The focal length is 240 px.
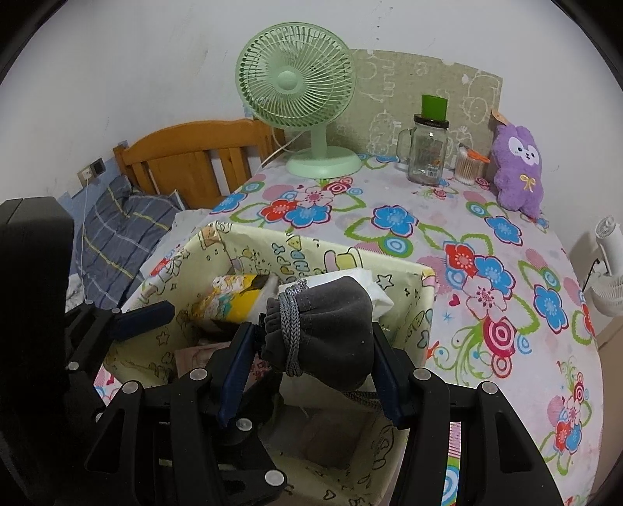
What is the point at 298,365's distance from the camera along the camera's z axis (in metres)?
0.096

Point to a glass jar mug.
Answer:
(425, 156)

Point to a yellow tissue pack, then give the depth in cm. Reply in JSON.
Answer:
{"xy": [229, 299], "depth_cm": 17.3}

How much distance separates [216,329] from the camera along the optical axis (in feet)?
0.576

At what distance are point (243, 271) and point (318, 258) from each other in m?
0.091

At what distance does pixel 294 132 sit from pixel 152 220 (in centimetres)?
59.1

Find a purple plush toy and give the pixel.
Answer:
[517, 171]

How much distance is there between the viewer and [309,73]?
305 millimetres

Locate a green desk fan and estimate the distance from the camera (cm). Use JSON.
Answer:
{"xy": [299, 96], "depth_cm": 34.0}

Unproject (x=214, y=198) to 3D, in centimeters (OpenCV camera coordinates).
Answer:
(-36.9, -21.2, 85.3)

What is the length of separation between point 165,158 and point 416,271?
3.272 feet

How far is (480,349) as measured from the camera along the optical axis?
0.622 ft

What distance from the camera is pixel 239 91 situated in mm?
365

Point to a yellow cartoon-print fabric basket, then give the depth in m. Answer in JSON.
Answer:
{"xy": [423, 306], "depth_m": 0.131}

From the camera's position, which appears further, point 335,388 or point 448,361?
point 448,361

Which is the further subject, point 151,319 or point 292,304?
point 151,319

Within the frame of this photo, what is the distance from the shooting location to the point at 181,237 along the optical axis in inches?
20.44

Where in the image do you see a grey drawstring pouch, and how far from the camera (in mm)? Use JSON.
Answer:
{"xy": [330, 331], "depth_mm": 98}

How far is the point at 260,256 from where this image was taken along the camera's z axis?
204 millimetres

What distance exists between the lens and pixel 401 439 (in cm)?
7.8

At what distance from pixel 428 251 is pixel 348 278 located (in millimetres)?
226

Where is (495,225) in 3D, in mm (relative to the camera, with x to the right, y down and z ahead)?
(333, -56, 339)
